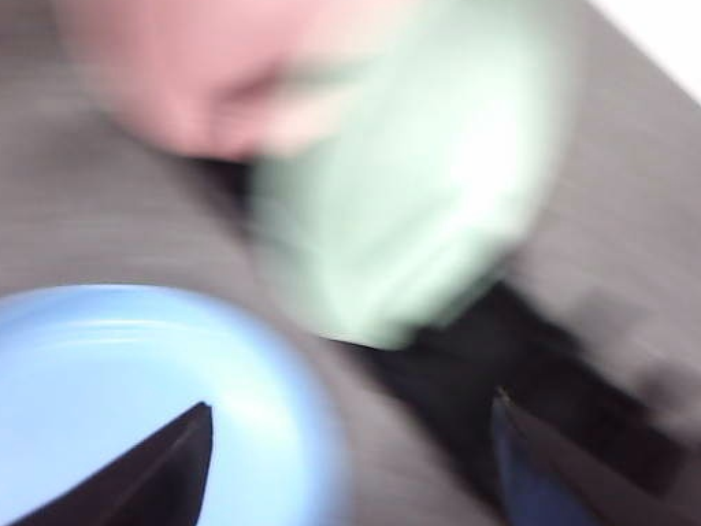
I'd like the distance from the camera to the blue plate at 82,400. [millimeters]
It's about 290 mm away.
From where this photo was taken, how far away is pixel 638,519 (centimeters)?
About 7.7 cm.
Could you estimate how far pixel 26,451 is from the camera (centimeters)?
Looks like 27.5 cm.
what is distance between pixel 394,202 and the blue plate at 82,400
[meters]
About 0.182 m apart.
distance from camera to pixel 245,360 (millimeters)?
Looks like 326 mm.
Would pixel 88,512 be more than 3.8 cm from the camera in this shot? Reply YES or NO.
YES
